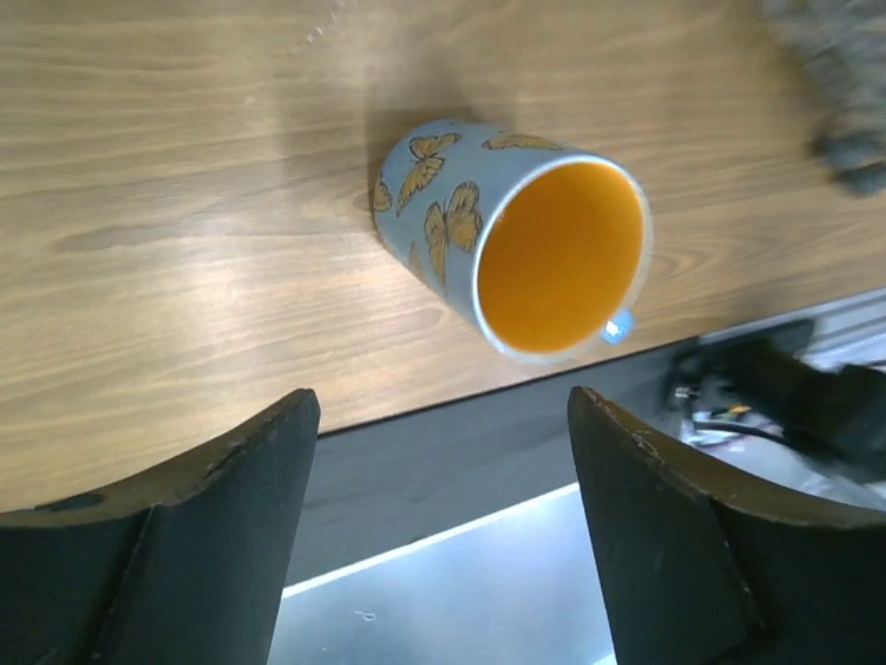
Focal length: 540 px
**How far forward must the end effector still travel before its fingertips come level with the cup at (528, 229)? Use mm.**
131 mm

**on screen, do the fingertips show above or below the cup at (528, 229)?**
below

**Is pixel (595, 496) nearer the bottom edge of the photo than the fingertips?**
yes

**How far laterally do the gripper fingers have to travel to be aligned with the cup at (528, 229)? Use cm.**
right: 4.2 cm

